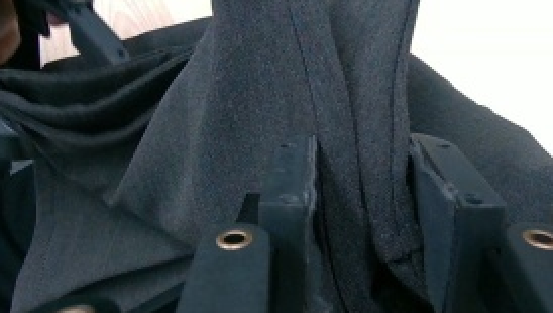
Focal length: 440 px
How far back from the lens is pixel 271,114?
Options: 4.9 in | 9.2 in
4.9 in

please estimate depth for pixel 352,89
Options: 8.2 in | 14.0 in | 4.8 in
4.8 in

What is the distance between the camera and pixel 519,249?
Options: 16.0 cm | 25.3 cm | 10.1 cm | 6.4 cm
6.4 cm

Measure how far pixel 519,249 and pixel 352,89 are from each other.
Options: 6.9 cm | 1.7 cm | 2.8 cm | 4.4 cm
6.9 cm

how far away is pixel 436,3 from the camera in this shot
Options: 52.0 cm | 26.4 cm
26.4 cm

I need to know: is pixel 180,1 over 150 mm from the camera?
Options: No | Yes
Yes

